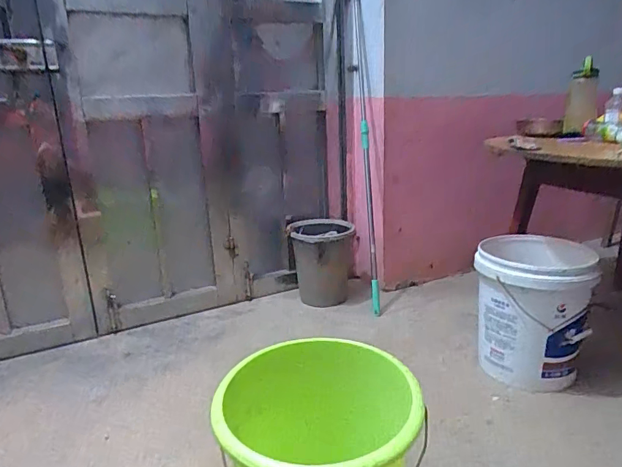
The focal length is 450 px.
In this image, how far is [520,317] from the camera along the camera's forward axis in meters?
1.232

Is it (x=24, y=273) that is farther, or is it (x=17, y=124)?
(x=24, y=273)

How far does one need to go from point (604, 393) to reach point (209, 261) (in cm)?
130.6

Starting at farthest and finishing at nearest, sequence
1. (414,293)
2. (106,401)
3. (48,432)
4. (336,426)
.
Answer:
(414,293) > (106,401) > (48,432) > (336,426)

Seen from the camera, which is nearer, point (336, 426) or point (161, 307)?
point (336, 426)

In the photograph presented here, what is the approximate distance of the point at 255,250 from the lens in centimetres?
178.8

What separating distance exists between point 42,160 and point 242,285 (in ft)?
2.590

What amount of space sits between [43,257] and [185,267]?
0.454 m

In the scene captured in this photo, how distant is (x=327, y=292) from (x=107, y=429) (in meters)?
0.897

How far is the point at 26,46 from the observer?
1131 millimetres

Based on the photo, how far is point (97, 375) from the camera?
1.339 meters

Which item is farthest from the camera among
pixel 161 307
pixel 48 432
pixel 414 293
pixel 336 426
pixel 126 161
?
pixel 414 293

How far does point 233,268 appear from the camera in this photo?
5.675 feet

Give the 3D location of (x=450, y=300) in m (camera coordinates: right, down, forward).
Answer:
(0.546, 0.263, 1.761)

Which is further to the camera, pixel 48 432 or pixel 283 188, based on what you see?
pixel 283 188

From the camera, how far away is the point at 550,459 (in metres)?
1.006

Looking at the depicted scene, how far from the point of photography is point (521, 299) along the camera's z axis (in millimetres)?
1217

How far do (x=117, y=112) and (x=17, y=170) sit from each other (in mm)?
354

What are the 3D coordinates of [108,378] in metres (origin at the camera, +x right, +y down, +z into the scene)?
(-0.603, 0.430, 1.336)

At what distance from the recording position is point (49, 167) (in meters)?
1.380

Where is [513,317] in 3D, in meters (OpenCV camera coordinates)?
(0.559, 0.230, 1.237)

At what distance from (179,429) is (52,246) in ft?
2.427

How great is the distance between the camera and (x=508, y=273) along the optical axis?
122.3 cm
